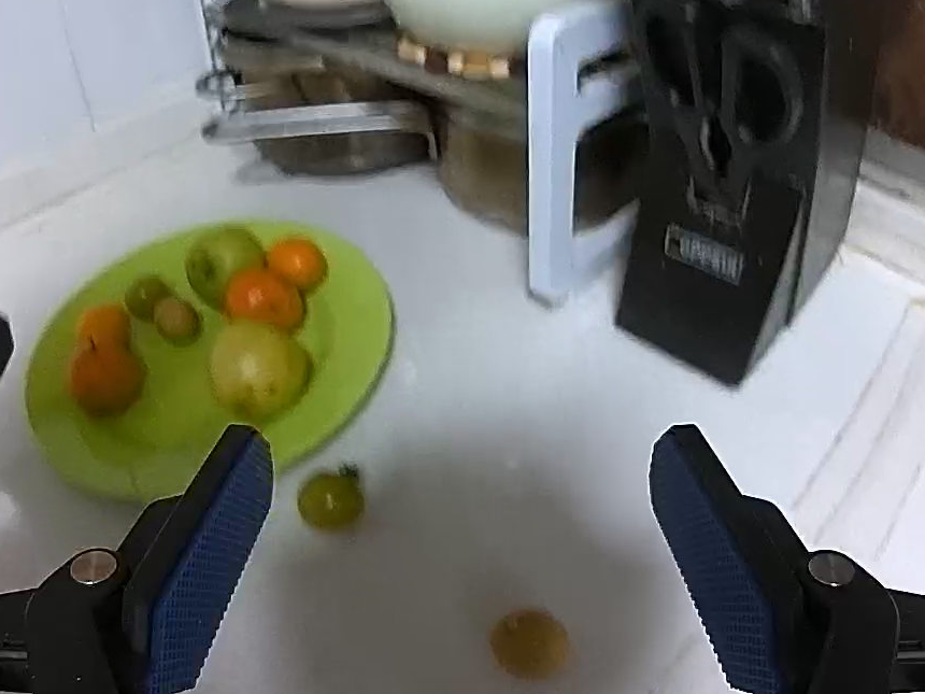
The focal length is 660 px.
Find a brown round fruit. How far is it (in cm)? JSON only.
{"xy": [532, 646], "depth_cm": 19.9}
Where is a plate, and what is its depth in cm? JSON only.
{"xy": [143, 452], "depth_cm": 28.8}
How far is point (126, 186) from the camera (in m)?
0.526
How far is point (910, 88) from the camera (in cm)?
31.7
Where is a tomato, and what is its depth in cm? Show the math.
Position in the image: (257, 296)
Opposite edges: (227, 288), (304, 306)
Size in the image = √((304 - 227)² + (306 - 288)²) = 79 px
Physical size ≈ 4.3 cm
Depth = focal length · physical size / size in the image = 660 · 4.3 / 79 = 35.9 cm
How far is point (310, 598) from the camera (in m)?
0.237
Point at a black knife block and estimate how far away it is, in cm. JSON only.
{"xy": [741, 228], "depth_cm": 28.3}
